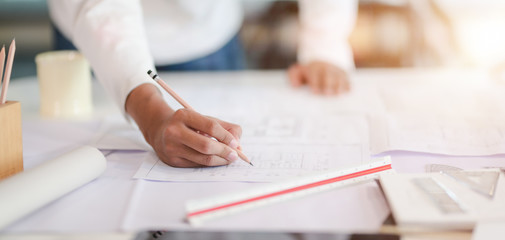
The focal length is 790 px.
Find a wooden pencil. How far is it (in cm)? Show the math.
Pixel: (187, 105)
Opposite edges: (147, 71), (253, 165)
Size in pixels = √((253 − 147)² + (165 − 71)²) = 142 px
True size ≈ 17.2 cm
Distance = focal length × true size ÷ size in pixels = 790 × 17.2 ÷ 142 = 95.7 cm
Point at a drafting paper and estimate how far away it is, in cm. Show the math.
Pixel: (279, 151)
Opposite edges: (135, 177), (365, 135)
Size in pixels = √((365 − 135)² + (177 − 135)²) = 234 px
True size ≈ 29.8 cm
Distance = focal length × true size ÷ size in pixels = 790 × 29.8 ÷ 234 = 100.6 cm
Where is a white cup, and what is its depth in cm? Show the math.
Pixel: (64, 84)
Opposite edges: (56, 51), (72, 117)
Size in pixels = √((72 − 56)² + (117 − 51)²) = 68 px
True size ≈ 10.4 cm
Distance = focal length × true size ÷ size in pixels = 790 × 10.4 ÷ 68 = 120.8 cm
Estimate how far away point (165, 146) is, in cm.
93.3
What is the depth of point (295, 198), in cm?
83.1
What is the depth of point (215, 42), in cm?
155.4
